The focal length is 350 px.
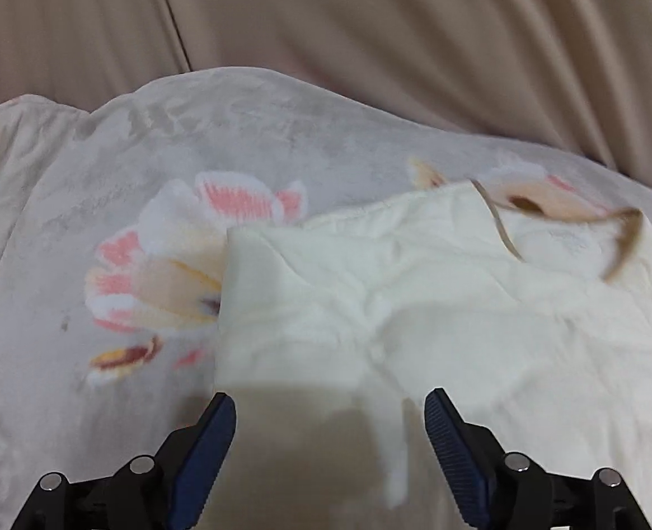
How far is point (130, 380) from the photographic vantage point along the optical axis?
0.589 feet

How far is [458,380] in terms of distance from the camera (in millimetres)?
134

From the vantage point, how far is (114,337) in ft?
0.67

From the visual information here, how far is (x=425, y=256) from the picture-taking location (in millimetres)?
183

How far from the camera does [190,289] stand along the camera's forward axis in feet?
0.75

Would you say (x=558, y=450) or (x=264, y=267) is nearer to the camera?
(x=558, y=450)

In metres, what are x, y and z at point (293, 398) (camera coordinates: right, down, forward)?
(-0.013, 0.053, 0.130)

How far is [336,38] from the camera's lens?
0.33 meters

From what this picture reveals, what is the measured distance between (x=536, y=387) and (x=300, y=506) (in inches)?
4.50

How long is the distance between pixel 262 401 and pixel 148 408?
0.296 ft

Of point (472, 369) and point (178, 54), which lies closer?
point (472, 369)

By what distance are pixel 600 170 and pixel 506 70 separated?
0.20 m

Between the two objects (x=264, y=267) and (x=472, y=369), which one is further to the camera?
(x=264, y=267)

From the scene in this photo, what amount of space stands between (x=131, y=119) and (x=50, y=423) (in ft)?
1.03

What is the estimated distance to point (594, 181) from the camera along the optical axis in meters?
0.33

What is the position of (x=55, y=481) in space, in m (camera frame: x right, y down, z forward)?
(-0.070, 0.052, 0.055)

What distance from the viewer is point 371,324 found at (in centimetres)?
15.7

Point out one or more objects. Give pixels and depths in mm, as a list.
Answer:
- plush grey floral blanket [50, 276]: 228 mm
